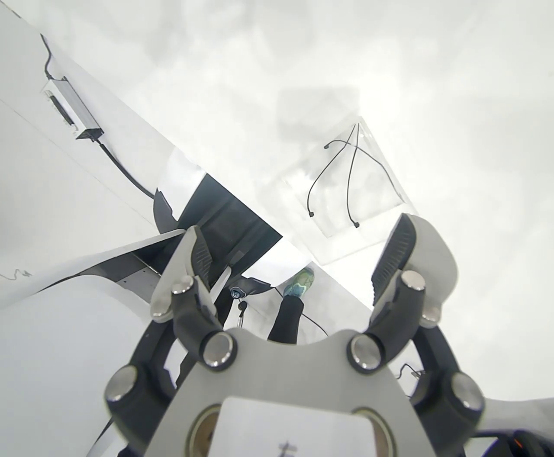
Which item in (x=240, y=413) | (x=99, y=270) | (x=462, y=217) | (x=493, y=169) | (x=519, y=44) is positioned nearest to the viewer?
(x=240, y=413)

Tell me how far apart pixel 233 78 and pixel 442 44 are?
0.524 ft

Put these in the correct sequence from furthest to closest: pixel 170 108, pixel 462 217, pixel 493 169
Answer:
1. pixel 170 108
2. pixel 462 217
3. pixel 493 169

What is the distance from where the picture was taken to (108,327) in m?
0.24

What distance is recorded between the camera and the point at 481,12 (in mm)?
118

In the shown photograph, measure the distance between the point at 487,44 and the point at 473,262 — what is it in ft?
0.58

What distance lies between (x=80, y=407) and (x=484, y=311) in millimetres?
434

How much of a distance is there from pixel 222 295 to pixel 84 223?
1415 millimetres

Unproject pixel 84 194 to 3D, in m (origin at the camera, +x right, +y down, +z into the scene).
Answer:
(-1.410, -0.128, 1.301)

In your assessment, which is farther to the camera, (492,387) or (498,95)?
(492,387)

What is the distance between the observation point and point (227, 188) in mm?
223

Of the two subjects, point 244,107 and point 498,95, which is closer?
point 498,95

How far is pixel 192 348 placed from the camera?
6.2 cm

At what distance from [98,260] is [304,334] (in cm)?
138.7

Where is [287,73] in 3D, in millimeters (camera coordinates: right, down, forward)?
(-5, -116, 160)

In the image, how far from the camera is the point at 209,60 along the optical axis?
17.1 centimetres

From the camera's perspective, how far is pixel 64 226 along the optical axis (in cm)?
151.7

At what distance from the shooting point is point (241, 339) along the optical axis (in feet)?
0.20

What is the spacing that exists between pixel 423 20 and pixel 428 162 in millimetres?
96

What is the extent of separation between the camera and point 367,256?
0.22m

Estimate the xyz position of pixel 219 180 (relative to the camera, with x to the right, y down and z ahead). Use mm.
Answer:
(-86, -38, 221)

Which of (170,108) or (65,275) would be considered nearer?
(170,108)

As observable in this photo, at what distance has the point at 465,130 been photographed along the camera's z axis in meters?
0.15
